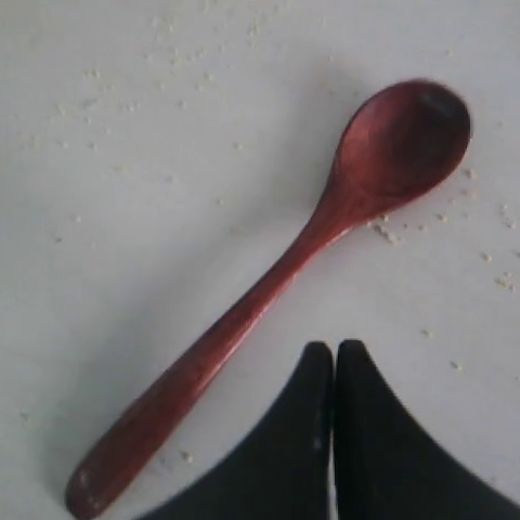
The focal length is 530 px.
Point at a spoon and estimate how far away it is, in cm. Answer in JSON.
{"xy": [404, 140], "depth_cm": 19.4}
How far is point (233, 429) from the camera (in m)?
0.163
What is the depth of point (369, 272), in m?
0.185
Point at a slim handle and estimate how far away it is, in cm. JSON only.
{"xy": [140, 432], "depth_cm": 15.6}
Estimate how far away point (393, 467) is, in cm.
7.1
